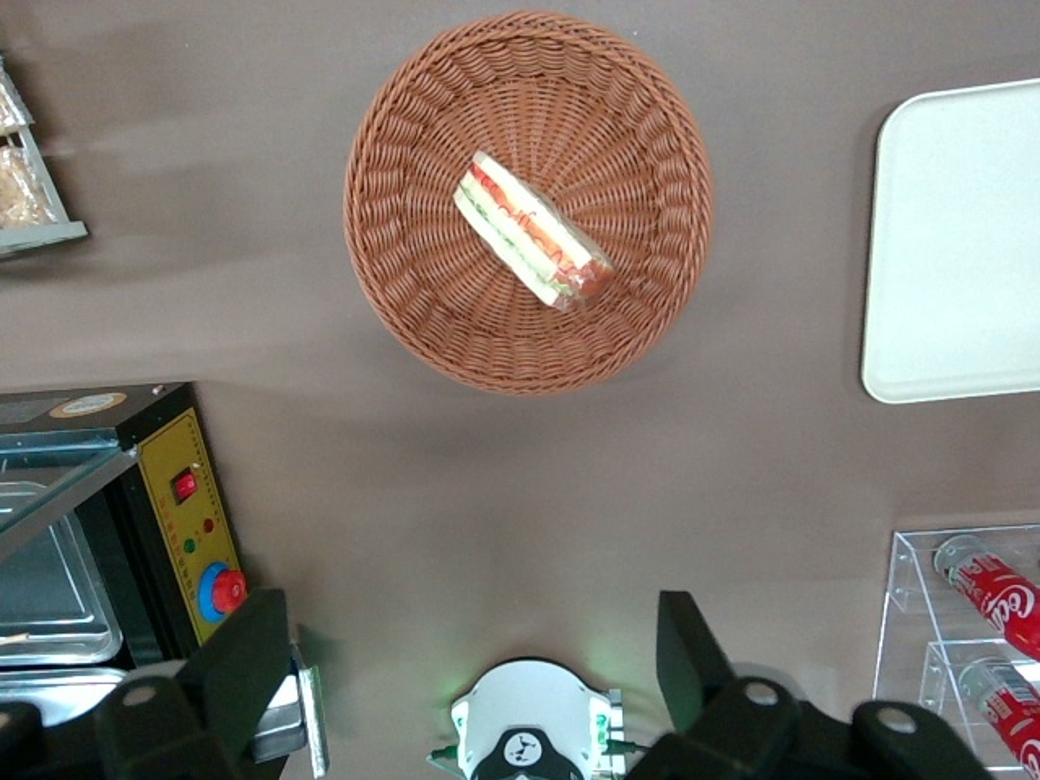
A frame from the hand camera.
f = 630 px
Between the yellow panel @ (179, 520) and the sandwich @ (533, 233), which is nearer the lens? The sandwich.
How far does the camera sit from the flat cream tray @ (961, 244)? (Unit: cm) 54 cm.
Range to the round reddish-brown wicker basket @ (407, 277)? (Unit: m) 0.55 m.
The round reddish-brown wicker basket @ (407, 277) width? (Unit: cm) 29 cm.
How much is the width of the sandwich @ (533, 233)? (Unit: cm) 5 cm.
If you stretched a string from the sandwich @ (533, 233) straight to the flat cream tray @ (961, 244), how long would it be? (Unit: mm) 381 mm.
